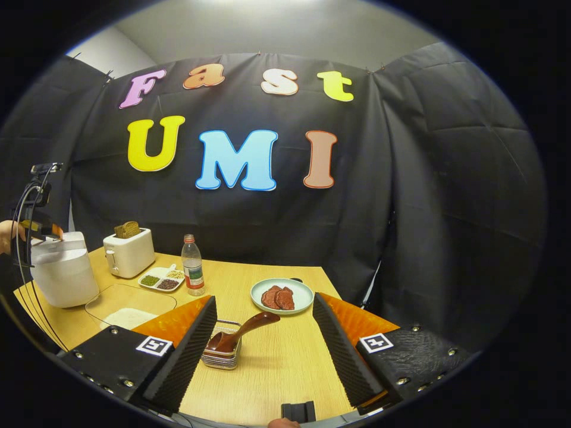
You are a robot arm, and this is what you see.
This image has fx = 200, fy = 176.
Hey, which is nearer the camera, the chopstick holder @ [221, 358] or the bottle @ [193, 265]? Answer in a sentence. Of the bottle @ [193, 265] and the chopstick holder @ [221, 358], the one nearer the lens is the chopstick holder.
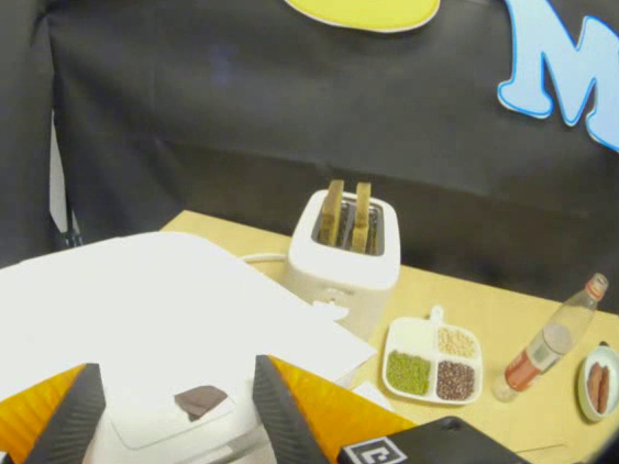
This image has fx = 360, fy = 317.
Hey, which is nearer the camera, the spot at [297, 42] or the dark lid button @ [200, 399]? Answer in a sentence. Of the dark lid button @ [200, 399] and the spot at [297, 42], the one nearer the lens is the dark lid button @ [200, 399].
